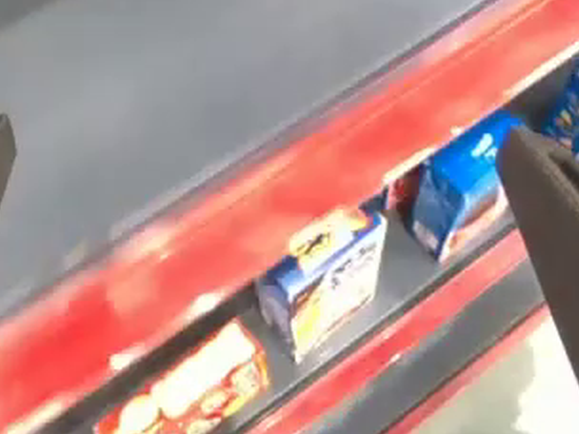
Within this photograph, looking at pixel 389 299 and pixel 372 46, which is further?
pixel 389 299

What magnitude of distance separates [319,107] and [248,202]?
0.048 metres

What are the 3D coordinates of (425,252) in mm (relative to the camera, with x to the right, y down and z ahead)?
(133, 34, 646)

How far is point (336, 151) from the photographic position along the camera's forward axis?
24.8 cm

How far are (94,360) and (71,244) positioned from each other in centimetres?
4.4

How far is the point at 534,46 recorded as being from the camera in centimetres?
29.0

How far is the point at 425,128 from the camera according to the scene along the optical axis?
0.274 metres

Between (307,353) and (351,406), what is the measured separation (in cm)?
9.4

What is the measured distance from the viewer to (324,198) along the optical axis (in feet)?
0.853

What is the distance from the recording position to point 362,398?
0.659 metres

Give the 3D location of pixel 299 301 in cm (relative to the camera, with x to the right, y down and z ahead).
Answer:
(0.7, 6.5, 49.7)

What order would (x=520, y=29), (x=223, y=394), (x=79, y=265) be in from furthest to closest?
1. (x=223, y=394)
2. (x=520, y=29)
3. (x=79, y=265)

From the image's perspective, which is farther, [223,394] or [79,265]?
[223,394]

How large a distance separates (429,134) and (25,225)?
172mm

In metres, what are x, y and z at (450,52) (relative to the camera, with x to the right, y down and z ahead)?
(0.066, -0.069, 0.264)

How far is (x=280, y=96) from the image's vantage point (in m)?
0.250

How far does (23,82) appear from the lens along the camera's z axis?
0.256 meters

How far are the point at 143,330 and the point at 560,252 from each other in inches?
6.35

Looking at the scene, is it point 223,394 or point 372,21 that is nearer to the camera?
point 372,21

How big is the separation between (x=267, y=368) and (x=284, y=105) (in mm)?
395

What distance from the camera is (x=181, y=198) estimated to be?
22.6 cm

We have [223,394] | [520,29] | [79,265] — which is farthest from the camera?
[223,394]

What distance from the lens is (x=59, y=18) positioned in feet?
0.904
